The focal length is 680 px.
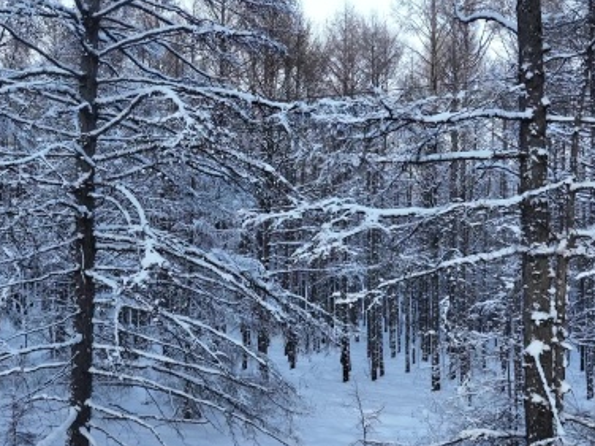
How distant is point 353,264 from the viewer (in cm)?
2353

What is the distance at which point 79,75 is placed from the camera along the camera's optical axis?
7670 millimetres

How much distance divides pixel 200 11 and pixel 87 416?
485 inches

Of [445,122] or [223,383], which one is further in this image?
[223,383]

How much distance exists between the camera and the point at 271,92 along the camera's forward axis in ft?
60.3

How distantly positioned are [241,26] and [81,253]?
3766 mm

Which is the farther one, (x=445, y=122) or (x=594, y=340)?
(x=594, y=340)

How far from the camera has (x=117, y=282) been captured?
6.69 meters

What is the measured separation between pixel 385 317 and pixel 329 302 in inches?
190

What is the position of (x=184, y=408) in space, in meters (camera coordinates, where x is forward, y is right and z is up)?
(10.11, -1.69, -2.75)

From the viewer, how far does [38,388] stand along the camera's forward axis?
26.0 ft

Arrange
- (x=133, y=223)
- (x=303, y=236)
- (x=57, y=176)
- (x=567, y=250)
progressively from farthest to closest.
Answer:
(x=303, y=236), (x=57, y=176), (x=133, y=223), (x=567, y=250)

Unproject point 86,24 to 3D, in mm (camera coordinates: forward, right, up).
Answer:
(7610, -2451, 2309)

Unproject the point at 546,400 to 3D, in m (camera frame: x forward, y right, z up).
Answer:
(5.30, 1.80, -1.30)

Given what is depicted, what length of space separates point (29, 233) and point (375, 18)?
888 inches

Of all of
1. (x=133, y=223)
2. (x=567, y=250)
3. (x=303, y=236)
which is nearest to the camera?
(x=567, y=250)

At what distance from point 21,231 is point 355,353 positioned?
89.8 feet

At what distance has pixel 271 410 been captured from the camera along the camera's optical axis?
28.2 feet

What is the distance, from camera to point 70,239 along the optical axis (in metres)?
7.59

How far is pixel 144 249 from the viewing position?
650 centimetres

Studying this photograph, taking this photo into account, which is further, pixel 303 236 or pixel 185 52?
pixel 303 236

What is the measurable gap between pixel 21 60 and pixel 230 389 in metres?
9.29

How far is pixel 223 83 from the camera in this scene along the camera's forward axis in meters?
9.10
